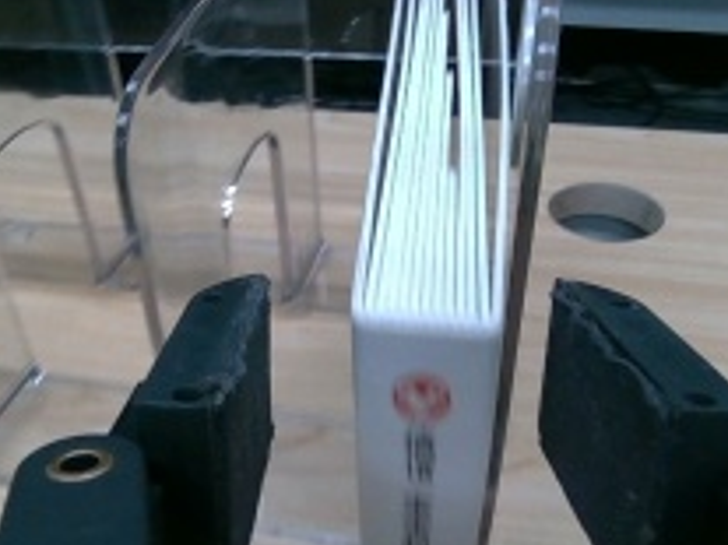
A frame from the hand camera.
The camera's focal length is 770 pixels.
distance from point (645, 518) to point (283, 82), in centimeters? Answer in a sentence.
Taking depth into account, point (645, 518) and point (283, 82) are 21 cm apart.
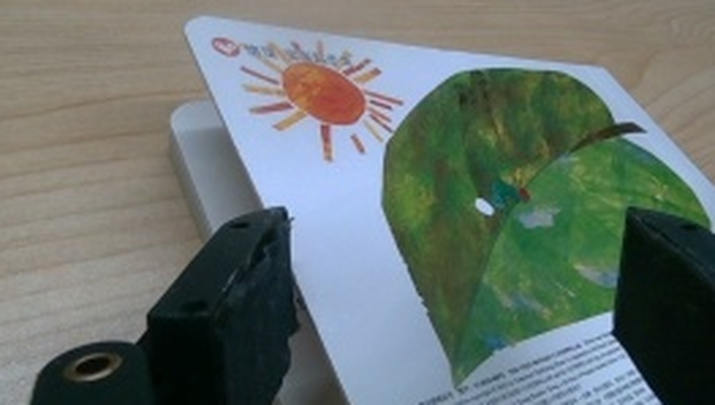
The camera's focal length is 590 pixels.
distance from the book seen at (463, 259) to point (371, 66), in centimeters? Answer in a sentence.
Taking depth into account, the book seen at (463, 259) and point (371, 66) are 7 cm apart.
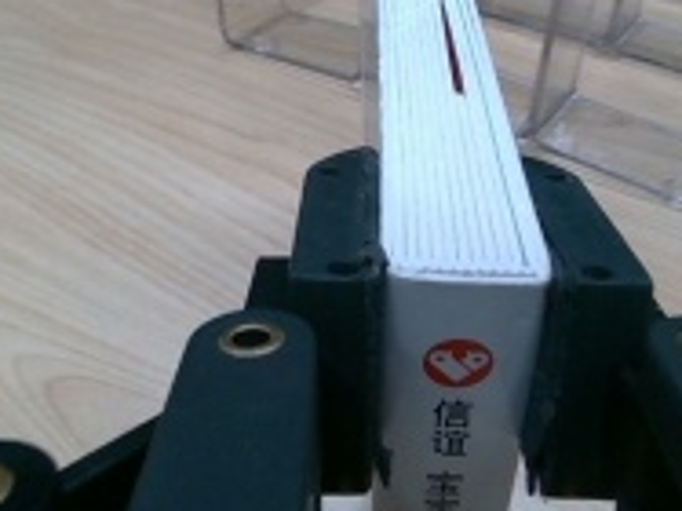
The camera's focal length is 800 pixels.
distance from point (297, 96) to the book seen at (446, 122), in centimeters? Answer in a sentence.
Taking depth into account, point (297, 96) and the book seen at (446, 122) are 26 cm apart.
